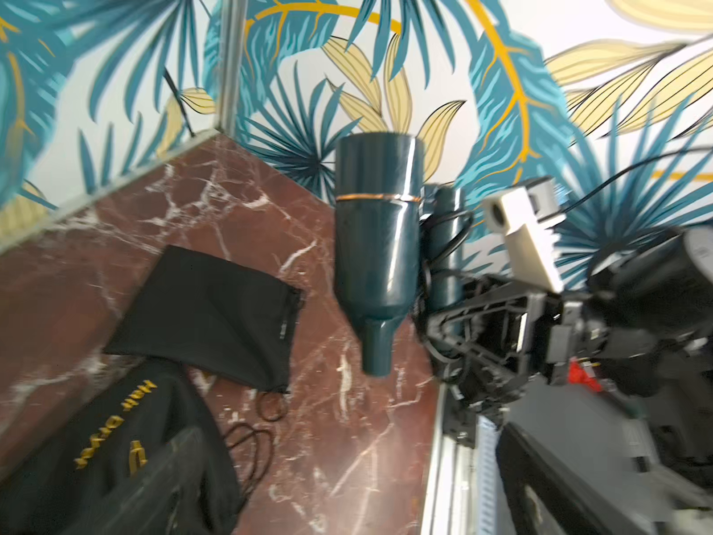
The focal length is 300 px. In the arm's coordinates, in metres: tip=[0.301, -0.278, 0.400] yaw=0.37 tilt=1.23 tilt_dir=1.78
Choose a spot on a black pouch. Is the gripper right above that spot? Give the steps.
Black pouch: at (213, 314)
Going straight down, the gripper lands at: (227, 513)
Gap right in the picture ~ -0.076 m
Gap up in the picture ~ 0.232 m
Picture right, in the arm's axes = (cos(yaw), sin(yaw)) = (cos(0.37), sin(0.37)) = (0.932, 0.362)
Picture up, in the arm's axes = (-sin(yaw), cos(yaw)) = (-0.362, 0.932)
Move = gap right * picture right + gap up * picture up = -0.076 * (0.932, 0.362) + 0.232 * (-0.362, 0.932) = (-0.155, 0.189) m
New position = tip + move = (0.301, -0.278) + (-0.155, 0.189) = (0.146, -0.089) m
Distance to move = sqrt((-0.155)**2 + 0.189**2) = 0.244 m
Lined up (within 0.02 m)? 0.244 >= 0.02, so no
